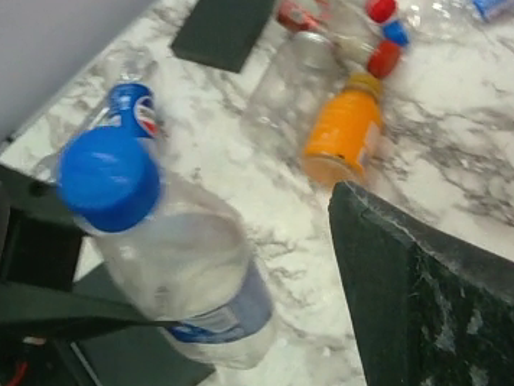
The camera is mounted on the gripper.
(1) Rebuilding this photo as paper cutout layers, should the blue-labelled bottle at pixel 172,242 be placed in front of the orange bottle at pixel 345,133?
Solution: yes
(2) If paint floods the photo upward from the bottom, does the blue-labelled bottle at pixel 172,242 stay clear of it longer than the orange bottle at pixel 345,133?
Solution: no
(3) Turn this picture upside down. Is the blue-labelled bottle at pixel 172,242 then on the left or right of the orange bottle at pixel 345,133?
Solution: right
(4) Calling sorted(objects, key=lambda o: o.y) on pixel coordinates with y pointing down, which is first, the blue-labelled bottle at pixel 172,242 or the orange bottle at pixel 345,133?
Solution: the orange bottle
